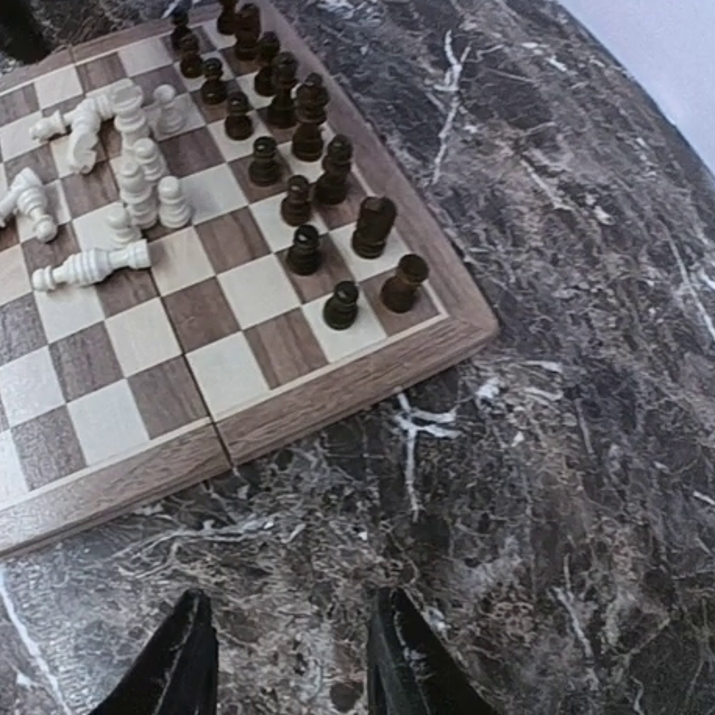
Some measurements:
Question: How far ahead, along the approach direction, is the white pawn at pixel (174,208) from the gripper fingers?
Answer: Estimated 18.9 centimeters.

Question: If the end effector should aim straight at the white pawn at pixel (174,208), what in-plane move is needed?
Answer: Shift it 5.7 centimeters to the left and 3.8 centimeters up.

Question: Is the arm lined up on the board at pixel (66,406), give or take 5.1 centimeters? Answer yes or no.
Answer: no

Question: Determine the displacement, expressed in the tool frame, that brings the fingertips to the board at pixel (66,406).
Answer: The TCP reaches the board at pixel (66,406) after a tool-frame translation of 10.0 centimeters to the left, 3.5 centimeters down and 12.7 centimeters forward.

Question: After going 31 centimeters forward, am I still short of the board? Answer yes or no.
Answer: no

